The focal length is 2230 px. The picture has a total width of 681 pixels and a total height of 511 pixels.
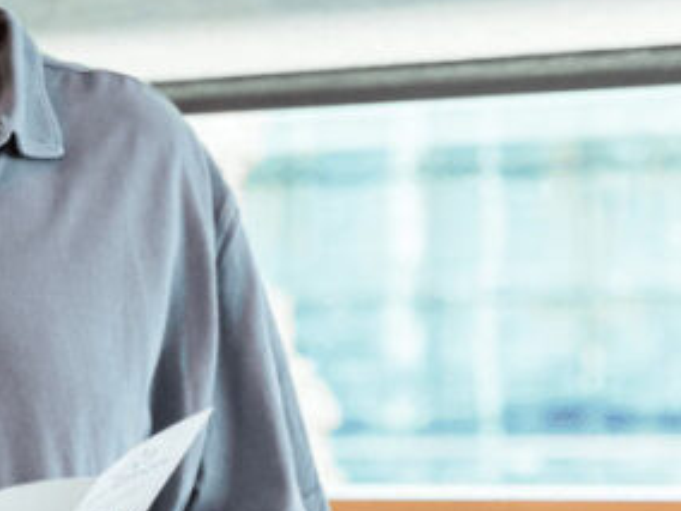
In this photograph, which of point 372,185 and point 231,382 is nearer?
point 231,382

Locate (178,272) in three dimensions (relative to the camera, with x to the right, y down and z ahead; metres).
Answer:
(-0.14, 0.01, 1.92)

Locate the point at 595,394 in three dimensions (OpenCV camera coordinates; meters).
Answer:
(0.35, 0.19, 3.21)

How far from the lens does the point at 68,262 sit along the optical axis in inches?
71.6

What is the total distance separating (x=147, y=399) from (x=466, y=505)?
1211 millimetres

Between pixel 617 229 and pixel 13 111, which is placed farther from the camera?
pixel 617 229

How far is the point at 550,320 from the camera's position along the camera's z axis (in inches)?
127

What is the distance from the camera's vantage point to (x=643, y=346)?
3192 millimetres

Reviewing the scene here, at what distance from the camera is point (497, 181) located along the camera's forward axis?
3.24 meters

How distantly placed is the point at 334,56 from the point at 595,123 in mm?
377

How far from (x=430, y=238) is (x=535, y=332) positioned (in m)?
0.20

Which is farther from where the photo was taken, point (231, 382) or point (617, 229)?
point (617, 229)

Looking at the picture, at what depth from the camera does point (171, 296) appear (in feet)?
6.28

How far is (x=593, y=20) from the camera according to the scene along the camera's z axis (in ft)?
10.1

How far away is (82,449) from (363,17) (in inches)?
59.8

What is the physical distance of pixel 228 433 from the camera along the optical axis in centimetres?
195

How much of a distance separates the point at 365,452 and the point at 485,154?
1.53 feet

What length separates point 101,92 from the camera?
194 cm

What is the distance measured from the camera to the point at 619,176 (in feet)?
10.5

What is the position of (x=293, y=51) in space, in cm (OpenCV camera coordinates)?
(-7, -29, 324)

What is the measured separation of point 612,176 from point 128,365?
57.7 inches
